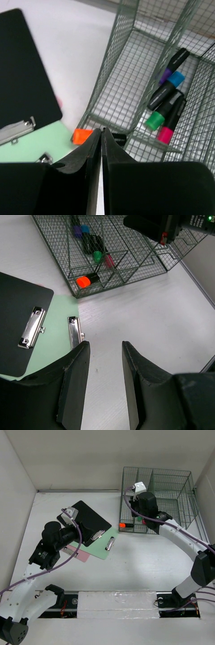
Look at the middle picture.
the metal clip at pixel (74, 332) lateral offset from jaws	left by 3 in
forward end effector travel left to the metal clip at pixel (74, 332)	7 in
